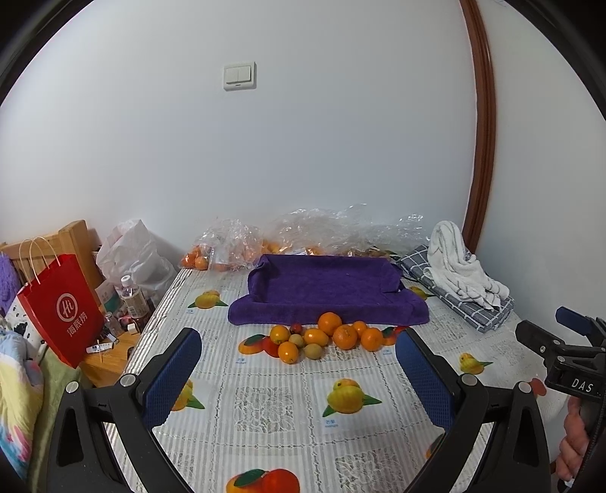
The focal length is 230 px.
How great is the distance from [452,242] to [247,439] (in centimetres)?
60.5

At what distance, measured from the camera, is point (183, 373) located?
82mm

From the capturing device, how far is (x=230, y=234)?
587 mm

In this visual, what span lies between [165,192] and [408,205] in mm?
767

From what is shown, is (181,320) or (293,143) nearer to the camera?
(181,320)

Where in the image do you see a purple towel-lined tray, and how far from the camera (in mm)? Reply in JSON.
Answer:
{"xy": [326, 292], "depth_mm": 513}

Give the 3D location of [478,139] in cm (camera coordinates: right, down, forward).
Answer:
(62.2, -43.1, 54.6)

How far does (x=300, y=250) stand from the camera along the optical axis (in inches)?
24.54

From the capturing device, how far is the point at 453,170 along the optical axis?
621 mm

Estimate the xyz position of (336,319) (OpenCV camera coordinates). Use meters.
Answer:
(0.063, 0.097, 0.395)

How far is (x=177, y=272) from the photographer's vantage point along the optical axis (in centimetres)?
73.5

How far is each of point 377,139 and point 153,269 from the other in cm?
75.1

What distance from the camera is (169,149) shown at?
549 millimetres

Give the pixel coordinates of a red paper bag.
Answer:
[61, 307]

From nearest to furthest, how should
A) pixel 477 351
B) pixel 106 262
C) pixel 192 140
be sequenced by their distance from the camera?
1. pixel 477 351
2. pixel 106 262
3. pixel 192 140

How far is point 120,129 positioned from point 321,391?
2.885ft

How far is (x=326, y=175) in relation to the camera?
62.5 cm

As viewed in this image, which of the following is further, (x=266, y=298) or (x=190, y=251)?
(x=190, y=251)

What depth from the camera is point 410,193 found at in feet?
2.16
